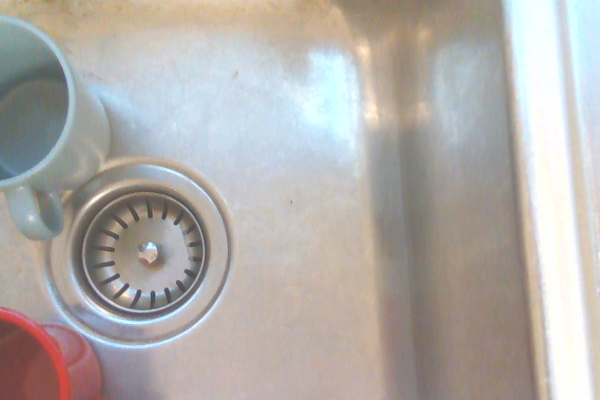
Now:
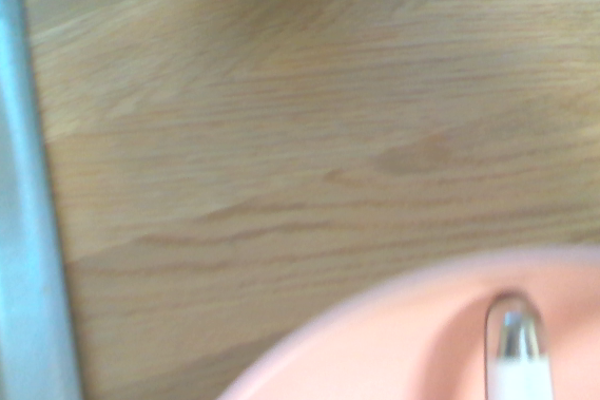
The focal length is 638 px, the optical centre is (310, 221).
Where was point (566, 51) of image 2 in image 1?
out of view
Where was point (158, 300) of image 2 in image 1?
out of view
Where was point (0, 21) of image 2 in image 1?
out of view
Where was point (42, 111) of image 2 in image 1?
out of view
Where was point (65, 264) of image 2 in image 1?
out of view
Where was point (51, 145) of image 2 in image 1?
out of view
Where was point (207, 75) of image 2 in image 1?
out of view
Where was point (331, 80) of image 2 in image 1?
out of view
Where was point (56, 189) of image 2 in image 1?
out of view
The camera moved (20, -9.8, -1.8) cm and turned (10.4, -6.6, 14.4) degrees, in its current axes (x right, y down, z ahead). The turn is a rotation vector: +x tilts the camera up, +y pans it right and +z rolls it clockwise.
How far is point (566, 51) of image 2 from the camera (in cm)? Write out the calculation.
In image 1: out of view, so can't triangulate
Estimated depth ≈ 22.6 cm
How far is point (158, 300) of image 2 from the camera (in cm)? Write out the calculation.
In image 1: out of view, so can't triangulate
Estimated depth ≈ 22.9 cm
